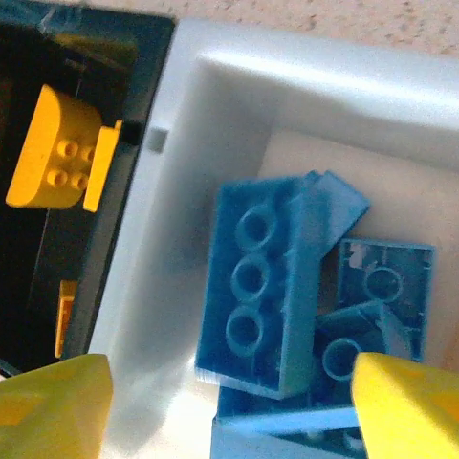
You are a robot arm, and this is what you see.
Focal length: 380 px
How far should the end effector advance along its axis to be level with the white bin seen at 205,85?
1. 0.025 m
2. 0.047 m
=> 2
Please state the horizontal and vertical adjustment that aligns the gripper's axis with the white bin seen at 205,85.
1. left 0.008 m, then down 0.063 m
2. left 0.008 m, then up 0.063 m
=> 2
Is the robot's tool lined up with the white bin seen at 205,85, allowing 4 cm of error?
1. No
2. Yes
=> 1
